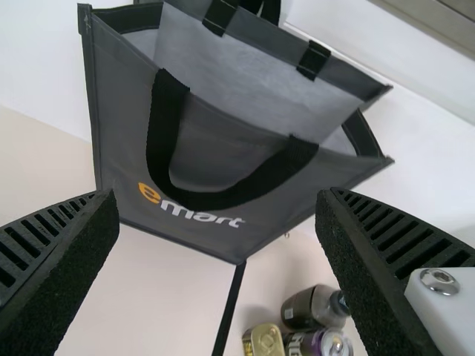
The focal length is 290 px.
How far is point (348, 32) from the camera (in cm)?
45.8
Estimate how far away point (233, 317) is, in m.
0.532
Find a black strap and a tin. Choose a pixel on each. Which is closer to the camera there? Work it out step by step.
Black strap: at (315, 55), depth ≈ 31.7 cm
Tin: at (263, 339), depth ≈ 48.9 cm
Compare the depths: 31.7 < 48.9
Closer: black strap
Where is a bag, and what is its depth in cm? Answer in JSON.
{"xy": [215, 167], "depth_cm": 28.7}
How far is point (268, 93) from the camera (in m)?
0.365
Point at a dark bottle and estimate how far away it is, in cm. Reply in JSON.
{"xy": [319, 307], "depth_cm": 46.5}
